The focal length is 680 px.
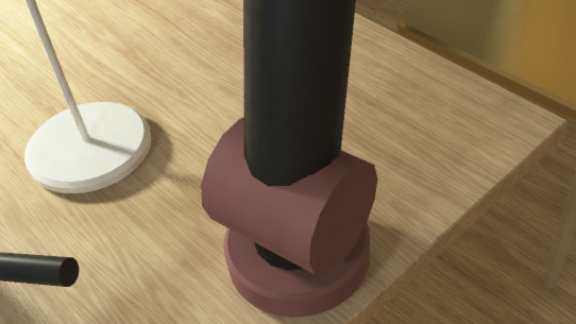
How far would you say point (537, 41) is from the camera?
3.696 feet

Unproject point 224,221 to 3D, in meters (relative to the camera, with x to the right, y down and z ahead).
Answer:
(-0.052, 0.050, 0.568)

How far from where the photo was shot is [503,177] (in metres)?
0.684

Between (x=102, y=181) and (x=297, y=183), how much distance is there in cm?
27.9

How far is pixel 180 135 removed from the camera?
2.534 feet

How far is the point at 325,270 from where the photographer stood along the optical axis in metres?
0.554

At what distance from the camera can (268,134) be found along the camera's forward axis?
497 millimetres

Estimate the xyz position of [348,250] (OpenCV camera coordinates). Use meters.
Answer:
(0.051, 0.076, 0.578)

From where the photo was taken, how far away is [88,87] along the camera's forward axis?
2.781ft

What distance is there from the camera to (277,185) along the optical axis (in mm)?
521

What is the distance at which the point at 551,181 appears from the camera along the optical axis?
151.0 cm

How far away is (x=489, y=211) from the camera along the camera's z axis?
4.808 feet

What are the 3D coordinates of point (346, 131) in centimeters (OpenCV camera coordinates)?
(6.6, -3.4, 75.3)
